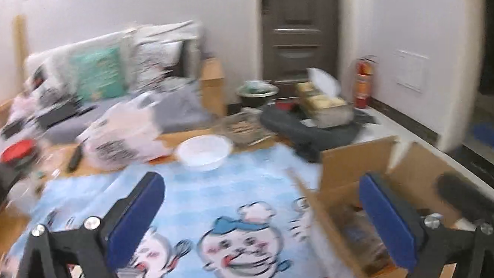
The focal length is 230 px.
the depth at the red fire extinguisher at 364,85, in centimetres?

About 203 cm.

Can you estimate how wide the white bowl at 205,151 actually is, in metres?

About 0.15 m.

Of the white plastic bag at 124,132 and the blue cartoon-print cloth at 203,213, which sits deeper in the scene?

The white plastic bag.

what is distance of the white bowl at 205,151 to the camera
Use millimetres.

About 595 mm.

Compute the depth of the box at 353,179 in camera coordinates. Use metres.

About 0.31 m.

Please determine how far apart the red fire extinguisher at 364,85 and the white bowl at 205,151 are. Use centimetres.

About 184 cm.

